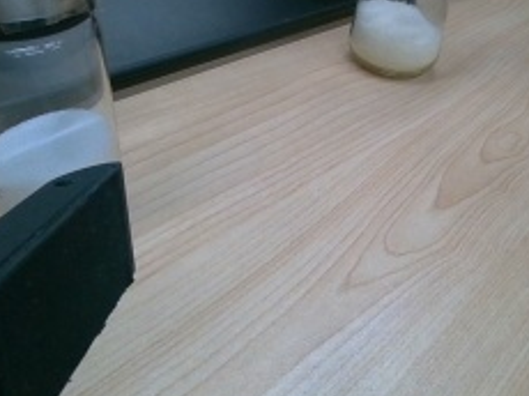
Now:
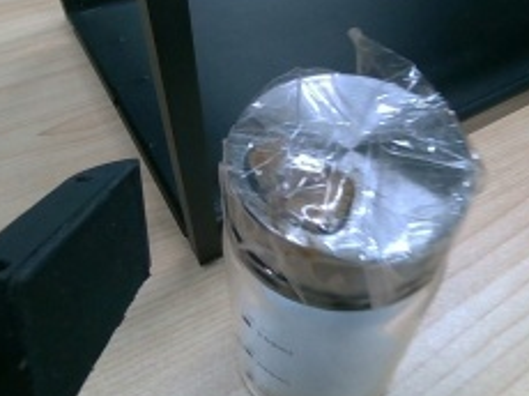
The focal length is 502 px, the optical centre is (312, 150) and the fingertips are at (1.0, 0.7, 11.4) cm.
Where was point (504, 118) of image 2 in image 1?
[251, 56]
